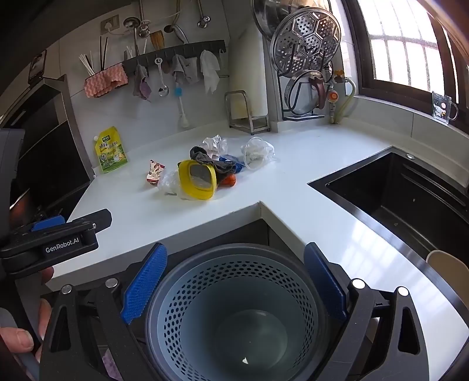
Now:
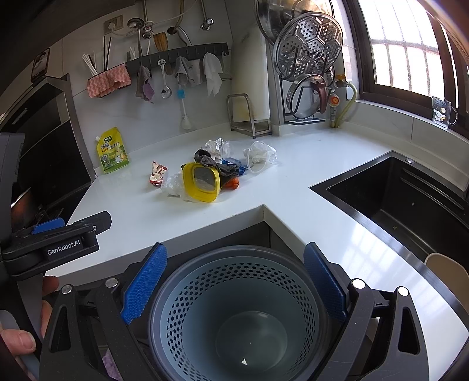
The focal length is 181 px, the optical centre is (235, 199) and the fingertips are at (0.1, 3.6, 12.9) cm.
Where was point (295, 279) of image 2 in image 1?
[293, 278]
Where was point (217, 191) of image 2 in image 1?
[213, 188]
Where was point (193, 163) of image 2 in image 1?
[189, 160]
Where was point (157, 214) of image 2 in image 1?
[154, 212]
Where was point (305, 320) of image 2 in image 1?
[304, 319]
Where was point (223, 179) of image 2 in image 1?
[220, 176]
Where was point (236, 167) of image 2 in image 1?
[233, 163]
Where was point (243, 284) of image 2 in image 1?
[241, 282]
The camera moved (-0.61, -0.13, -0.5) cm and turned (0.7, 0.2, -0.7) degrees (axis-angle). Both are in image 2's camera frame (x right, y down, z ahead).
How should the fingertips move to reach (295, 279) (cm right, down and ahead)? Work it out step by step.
In image 1: (293, 278)
Lens distortion: too large to triangulate
Estimated depth ~ 26.6 cm
Right of the camera ~ 9.8 cm
Down from the camera ~ 13.2 cm
From the fingertips = (right, down, depth) - fingertips = (9.8, 13.2, 26.6) - (0.1, 3.6, 12.9) = (9.7, 9.6, 13.7) cm
Would the fingertips close on that exact spot? no
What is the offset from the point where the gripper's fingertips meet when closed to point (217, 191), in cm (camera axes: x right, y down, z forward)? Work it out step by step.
In image 1: (213, 188)
Lens distortion: small
Without the rotation = (213, 188) rotated by (-0.7, -0.2, 0.7) degrees = (212, 190)
Shift in x = 212 - 217 = -5 px, too small to triangulate
Estimated depth ~ 30.8 cm
Right of the camera = (x - centre x) * depth / focal length = (217 - 235) * 30.8 / 181 = -3.1 cm
Down from the camera = (y - centre y) * depth / focal length = (191 - 199) * 30.8 / 181 = -1.4 cm
From the fingertips = (right, down, depth) - fingertips = (-3.1, -1.4, 30.8) - (0.1, 3.6, 12.9) = (-3.2, -5.0, 17.9) cm
Would the fingertips close on that exact spot? no
